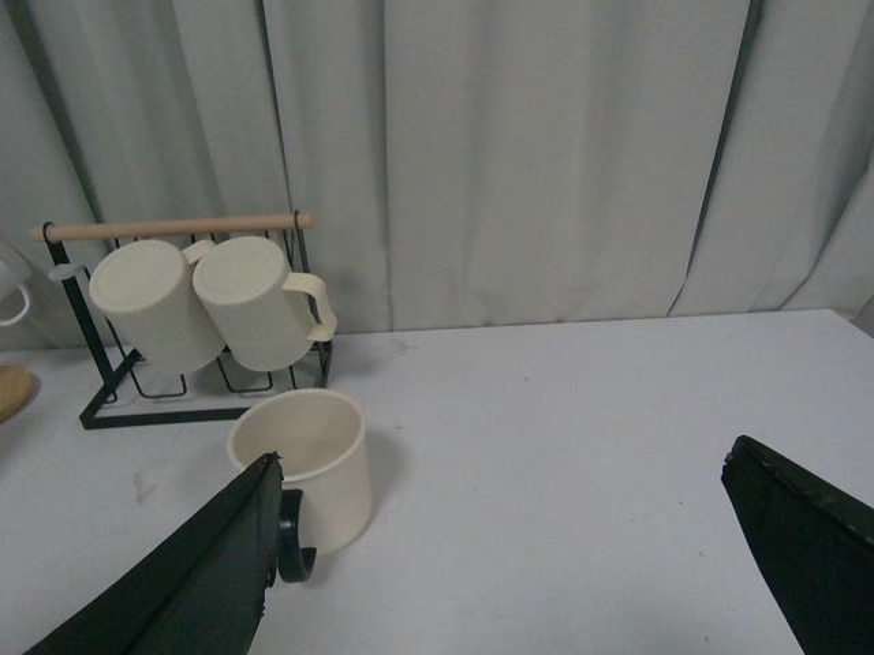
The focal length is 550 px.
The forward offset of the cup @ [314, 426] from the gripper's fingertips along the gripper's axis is 10 inches.
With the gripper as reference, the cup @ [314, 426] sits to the left.
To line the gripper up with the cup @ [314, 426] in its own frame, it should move 4 inches to the left and 8 inches down.
